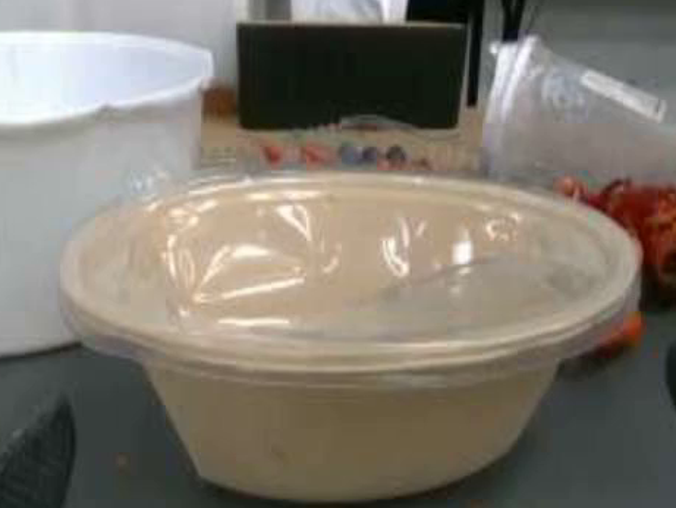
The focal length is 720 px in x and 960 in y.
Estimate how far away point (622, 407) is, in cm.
31.3
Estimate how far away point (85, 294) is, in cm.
22.7
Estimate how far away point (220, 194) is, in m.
0.304
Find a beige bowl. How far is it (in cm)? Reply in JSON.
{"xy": [338, 347], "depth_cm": 19.5}
